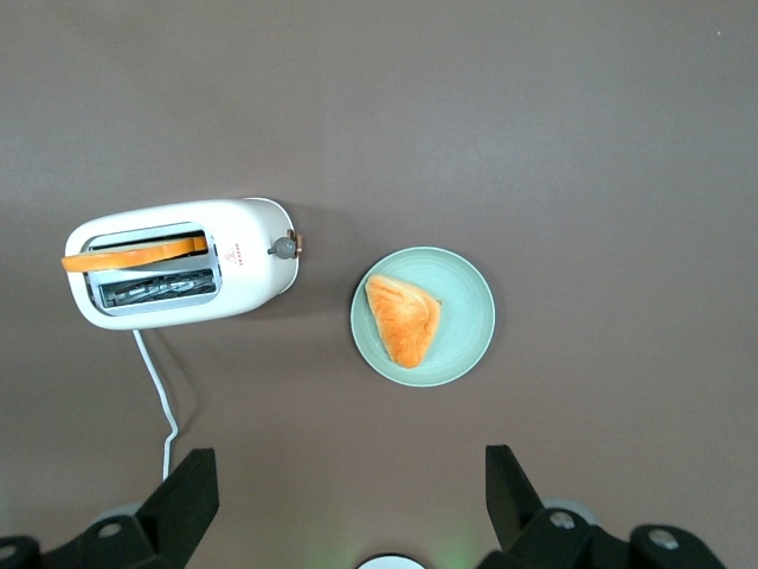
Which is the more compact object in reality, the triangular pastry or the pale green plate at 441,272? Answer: The triangular pastry.
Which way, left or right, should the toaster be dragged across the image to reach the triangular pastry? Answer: Right.
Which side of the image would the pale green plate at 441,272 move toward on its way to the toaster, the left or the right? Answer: Left.
